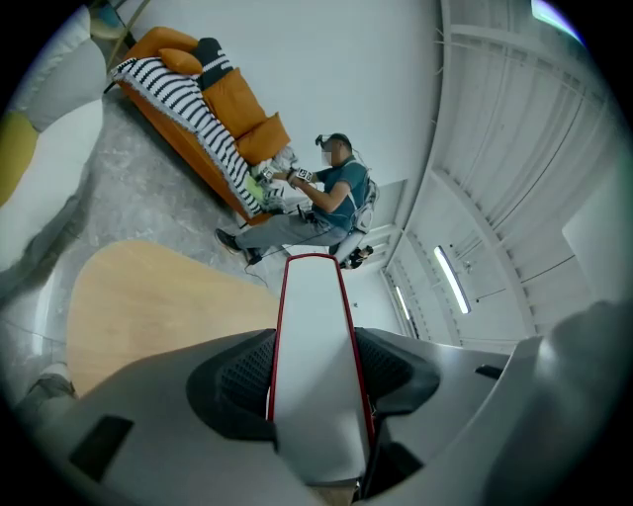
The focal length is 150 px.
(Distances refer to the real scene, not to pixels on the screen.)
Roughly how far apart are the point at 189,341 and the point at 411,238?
407.5 centimetres

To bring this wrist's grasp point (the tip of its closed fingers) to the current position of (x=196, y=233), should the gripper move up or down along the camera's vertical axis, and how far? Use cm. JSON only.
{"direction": "up", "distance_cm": 21.2}

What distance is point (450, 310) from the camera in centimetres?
236.5

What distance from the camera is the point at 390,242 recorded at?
4164 millimetres

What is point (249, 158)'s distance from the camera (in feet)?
3.901

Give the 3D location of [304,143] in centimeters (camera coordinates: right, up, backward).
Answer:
(-11.8, 123.0, -142.3)

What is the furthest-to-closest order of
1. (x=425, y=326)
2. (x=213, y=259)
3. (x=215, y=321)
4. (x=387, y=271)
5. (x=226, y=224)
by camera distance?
(x=387, y=271), (x=425, y=326), (x=226, y=224), (x=213, y=259), (x=215, y=321)

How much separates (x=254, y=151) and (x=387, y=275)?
5001 mm

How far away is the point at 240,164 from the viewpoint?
3.557ft

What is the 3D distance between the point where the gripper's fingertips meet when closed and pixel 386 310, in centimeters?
504.4

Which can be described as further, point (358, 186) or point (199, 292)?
point (358, 186)

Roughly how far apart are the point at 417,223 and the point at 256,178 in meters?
3.320

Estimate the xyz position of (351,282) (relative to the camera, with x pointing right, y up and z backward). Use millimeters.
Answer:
(1229, -906, -4894)

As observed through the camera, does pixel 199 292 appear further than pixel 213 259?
No

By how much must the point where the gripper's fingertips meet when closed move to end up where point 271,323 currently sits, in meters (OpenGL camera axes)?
(-0.243, -0.319, -0.645)

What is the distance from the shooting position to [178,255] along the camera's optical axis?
0.360m

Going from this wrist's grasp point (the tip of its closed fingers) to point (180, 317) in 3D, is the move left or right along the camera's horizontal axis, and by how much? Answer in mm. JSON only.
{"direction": "left", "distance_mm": 374}

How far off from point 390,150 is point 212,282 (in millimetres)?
2340

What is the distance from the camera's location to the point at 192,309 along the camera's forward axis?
35.6 cm

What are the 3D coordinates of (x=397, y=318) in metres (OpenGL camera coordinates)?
(2.559, -1.983, -4.124)

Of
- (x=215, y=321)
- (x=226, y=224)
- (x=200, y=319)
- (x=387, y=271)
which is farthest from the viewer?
(x=387, y=271)

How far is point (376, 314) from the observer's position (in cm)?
430.5

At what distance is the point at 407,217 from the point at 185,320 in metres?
3.807

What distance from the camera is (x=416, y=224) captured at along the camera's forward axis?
299.9cm

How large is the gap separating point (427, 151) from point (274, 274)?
2907mm

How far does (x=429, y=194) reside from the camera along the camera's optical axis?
218.8cm

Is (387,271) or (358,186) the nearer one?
(358,186)
